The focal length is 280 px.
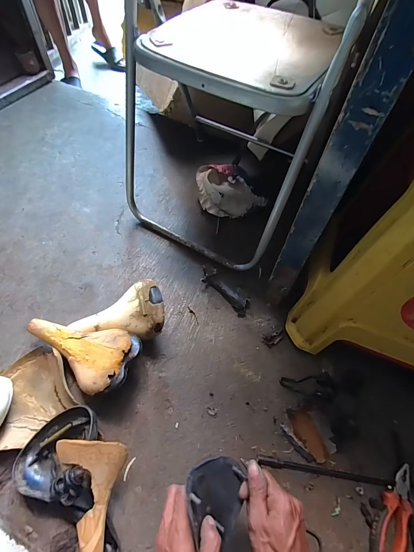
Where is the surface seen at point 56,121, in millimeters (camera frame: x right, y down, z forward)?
(-582, -597, 1095)

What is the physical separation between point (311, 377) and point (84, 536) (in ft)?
1.60

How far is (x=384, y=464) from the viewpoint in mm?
557

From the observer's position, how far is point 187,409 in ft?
1.95

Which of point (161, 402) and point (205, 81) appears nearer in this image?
point (205, 81)

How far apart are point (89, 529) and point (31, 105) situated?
1.38m

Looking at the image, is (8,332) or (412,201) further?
(8,332)

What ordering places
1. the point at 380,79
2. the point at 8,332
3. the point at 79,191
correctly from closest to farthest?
the point at 380,79
the point at 8,332
the point at 79,191

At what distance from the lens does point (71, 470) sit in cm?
46.9

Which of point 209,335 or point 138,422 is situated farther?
point 209,335

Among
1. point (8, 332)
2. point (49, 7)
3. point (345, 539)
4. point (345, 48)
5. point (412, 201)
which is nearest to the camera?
point (412, 201)

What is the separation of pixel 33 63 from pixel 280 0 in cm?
97.4

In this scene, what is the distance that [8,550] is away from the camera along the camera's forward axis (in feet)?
1.50

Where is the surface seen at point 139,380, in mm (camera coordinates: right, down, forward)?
(-146, 227, 615)

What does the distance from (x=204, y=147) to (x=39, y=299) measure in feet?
2.44

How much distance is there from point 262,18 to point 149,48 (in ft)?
0.96

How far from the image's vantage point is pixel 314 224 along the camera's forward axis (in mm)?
495

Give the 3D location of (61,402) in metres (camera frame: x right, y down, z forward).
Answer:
(-0.295, 0.257, 0.573)

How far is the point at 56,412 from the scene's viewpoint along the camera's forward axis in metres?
0.56

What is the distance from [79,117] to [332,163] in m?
1.08

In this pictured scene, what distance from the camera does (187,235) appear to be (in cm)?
83.7

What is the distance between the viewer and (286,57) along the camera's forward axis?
542 mm

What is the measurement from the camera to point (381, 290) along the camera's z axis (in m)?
0.46
